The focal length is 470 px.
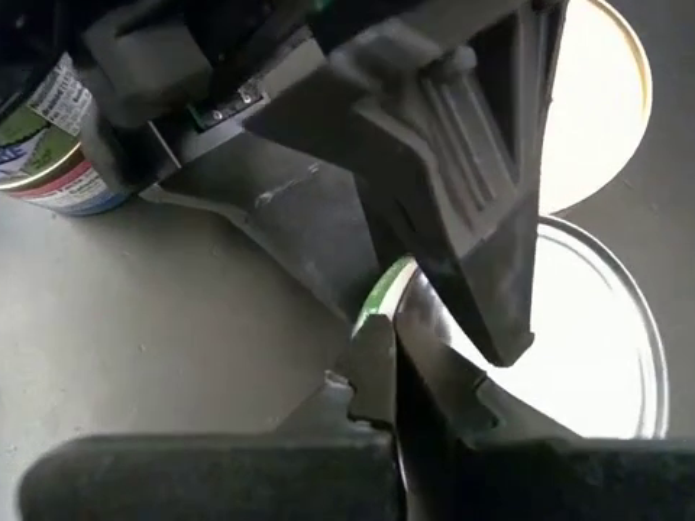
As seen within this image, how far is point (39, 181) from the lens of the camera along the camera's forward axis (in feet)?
0.561

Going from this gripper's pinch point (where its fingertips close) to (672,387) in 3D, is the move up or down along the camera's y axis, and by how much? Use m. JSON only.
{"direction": "down", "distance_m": 0.024}

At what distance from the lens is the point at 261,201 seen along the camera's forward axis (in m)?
0.124

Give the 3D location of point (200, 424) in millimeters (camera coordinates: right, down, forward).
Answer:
(-58, 65, 185)

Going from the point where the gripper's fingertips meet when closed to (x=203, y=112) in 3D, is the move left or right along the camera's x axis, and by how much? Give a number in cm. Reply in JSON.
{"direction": "left", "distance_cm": 4.5}

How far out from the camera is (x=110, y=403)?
0.194 meters

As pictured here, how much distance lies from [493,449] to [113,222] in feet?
0.688

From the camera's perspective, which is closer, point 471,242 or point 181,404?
point 471,242

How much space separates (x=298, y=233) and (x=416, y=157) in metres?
0.071

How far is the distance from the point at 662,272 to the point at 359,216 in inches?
4.39

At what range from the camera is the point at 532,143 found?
0.076m

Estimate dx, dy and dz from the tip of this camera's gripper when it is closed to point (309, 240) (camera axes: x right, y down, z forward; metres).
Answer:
(-0.020, -0.024, 0.021)

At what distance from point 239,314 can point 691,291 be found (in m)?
0.166

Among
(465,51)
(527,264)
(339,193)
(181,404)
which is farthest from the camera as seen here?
(181,404)

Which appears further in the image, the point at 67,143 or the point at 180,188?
the point at 67,143

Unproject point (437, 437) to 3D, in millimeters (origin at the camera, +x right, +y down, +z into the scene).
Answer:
(13, 26, 68)

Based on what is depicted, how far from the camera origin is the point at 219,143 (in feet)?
0.393

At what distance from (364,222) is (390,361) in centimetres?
6.6

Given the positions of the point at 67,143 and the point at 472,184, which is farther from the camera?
the point at 67,143

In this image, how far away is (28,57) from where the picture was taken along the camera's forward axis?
0.245 feet

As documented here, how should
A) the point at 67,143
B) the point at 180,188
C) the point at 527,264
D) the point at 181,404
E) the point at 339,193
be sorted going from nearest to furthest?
1. the point at 527,264
2. the point at 180,188
3. the point at 339,193
4. the point at 67,143
5. the point at 181,404

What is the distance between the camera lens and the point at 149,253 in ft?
0.681

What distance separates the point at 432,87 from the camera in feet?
0.201

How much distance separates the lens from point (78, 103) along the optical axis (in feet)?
0.520

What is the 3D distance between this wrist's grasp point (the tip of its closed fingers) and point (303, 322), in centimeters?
8.2

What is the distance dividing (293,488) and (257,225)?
9.5cm

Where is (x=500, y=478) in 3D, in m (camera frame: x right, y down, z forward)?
(0.015, 0.021, 0.046)
